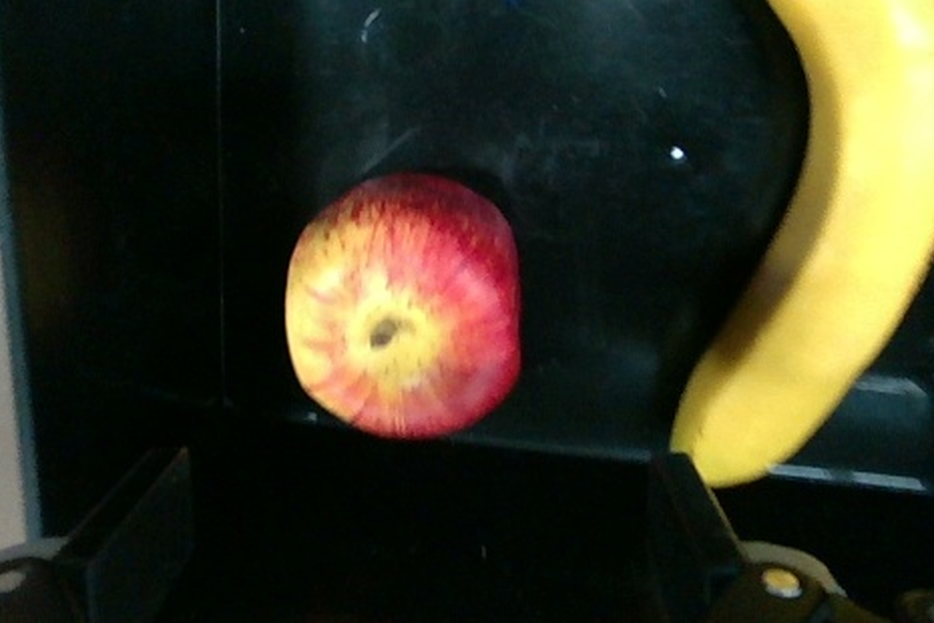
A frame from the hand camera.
the apple grip opening: 61mm
